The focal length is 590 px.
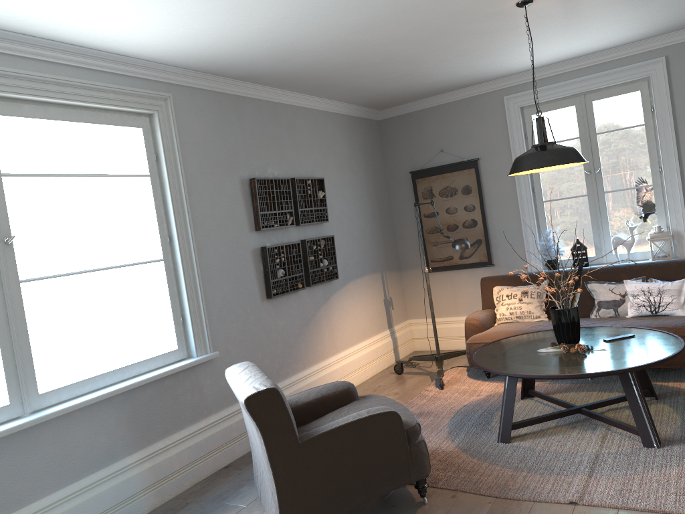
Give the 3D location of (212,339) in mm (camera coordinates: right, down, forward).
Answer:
(-910, 605, 4148)

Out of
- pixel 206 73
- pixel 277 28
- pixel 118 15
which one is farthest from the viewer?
pixel 206 73

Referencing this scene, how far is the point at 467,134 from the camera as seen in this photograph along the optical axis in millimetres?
6224

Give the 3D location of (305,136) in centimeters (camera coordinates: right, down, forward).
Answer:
(-34, -107, 542)

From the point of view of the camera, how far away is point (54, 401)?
3.16 m

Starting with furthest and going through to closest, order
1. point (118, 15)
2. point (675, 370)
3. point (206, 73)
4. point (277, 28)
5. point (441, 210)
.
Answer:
point (441, 210) → point (675, 370) → point (206, 73) → point (277, 28) → point (118, 15)

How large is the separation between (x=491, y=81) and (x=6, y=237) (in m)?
4.65

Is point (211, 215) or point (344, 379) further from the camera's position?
point (344, 379)

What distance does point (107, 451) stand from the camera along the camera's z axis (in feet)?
11.0

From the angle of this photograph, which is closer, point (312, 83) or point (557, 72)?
point (312, 83)

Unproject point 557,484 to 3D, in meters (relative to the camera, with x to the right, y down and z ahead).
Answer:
(1.11, 1.19, 3.06)

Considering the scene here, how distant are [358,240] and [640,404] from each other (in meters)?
3.24

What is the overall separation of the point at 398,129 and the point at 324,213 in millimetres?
1743

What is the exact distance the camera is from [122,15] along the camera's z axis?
3.06 m

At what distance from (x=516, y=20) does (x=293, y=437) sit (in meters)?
3.18

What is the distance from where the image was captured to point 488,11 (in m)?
3.86

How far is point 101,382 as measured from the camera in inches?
134

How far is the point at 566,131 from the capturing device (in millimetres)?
5762

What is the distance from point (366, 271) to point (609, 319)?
2348 mm

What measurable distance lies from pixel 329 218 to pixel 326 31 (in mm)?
2142

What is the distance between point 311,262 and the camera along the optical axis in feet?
17.0

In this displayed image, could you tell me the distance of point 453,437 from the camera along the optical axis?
3899mm
